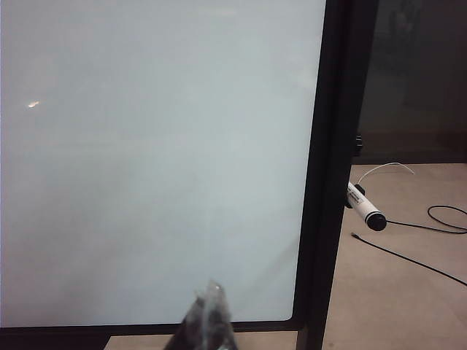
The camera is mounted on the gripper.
The pen located at (365, 207) sits on which side of the fingers, left or right?
Answer: I'd say right.
Would the pen located at (365, 207) remain out ahead of the end effector after it moves 30 centimeters forward? (yes/no)
Answer: No
